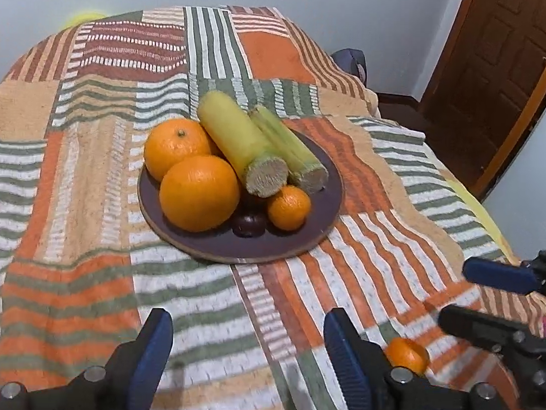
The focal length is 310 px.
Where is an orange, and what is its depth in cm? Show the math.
Position in the image: (200, 189)
Edges: (163, 211), (235, 175)
Apparent span = sqrt((235 - 163)^2 + (211 - 175)^2) = 80 px
Physical span ≈ 6.0 cm
Distance = focal length * physical span / apparent span = 310 * 6.0 / 80 = 23.2 cm
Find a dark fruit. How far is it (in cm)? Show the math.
Position in the image: (247, 225)
Edges: (231, 225), (266, 225)
Apparent span = 266 - 231 = 35 px
Physical span ≈ 2.8 cm
Distance = focal length * physical span / apparent span = 310 * 2.8 / 35 = 24.8 cm
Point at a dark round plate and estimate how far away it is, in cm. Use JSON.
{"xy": [219, 245], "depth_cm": 24.1}
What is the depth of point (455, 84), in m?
1.53
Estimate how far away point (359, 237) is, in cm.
26.3
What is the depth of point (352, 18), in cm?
127.5
